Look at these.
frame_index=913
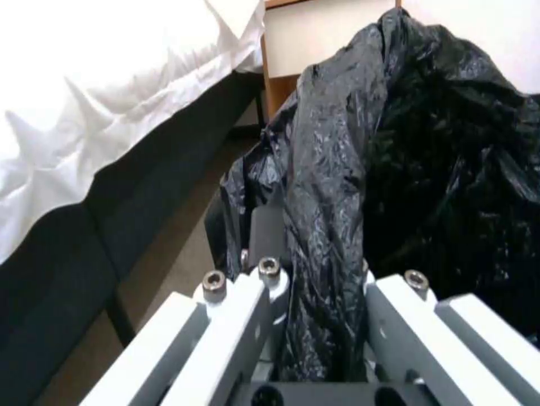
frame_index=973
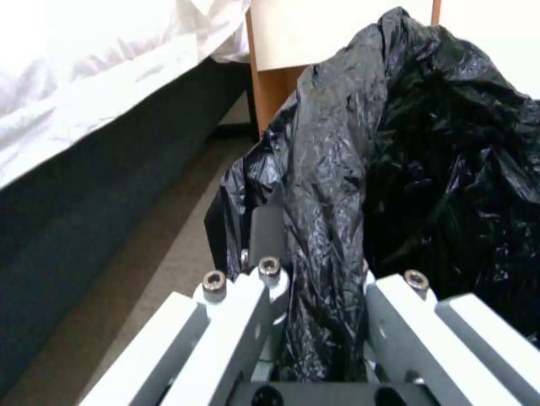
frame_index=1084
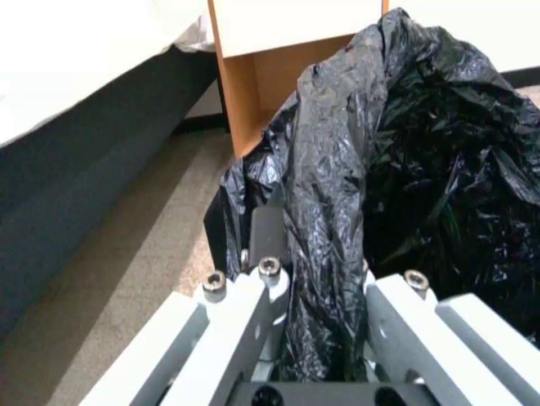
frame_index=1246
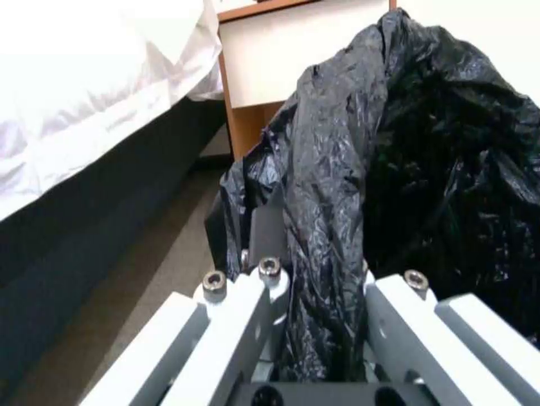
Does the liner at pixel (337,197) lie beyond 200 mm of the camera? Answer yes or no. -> No.
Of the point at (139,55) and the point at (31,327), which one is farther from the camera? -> The point at (139,55).
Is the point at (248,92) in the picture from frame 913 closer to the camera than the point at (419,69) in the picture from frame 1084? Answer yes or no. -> No.
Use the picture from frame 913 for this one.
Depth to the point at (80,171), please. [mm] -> 294 mm.
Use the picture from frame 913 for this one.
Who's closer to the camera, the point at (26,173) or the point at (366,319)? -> The point at (366,319).
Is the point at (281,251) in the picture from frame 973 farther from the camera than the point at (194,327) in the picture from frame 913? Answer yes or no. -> Yes.
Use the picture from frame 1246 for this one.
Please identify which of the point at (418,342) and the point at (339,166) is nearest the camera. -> The point at (418,342).
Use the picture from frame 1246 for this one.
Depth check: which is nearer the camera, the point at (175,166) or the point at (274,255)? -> The point at (274,255).
